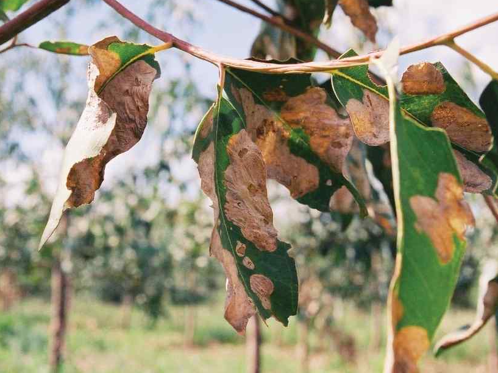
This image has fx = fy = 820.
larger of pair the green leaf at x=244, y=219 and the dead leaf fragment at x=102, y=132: The green leaf.
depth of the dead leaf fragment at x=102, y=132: 0.387 m.
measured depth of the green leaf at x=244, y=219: 0.441 m.
